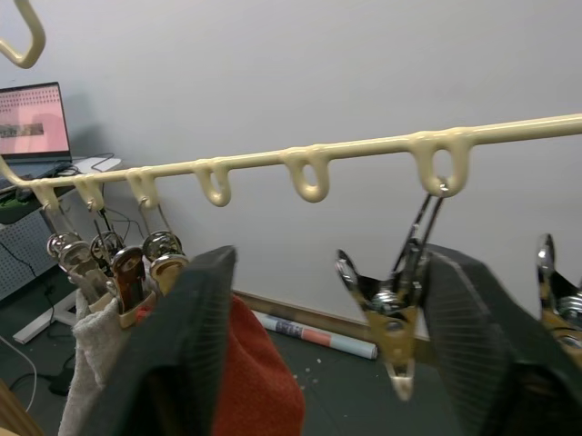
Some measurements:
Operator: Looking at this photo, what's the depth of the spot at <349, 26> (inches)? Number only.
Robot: 26.7
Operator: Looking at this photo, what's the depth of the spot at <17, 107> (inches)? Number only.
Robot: 40.6
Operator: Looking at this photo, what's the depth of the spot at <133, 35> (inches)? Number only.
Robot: 34.1
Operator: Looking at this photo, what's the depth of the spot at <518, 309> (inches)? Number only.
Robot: 2.7
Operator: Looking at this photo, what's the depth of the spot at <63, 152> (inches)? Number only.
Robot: 39.4
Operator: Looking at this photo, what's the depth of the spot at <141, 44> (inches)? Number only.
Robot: 34.2
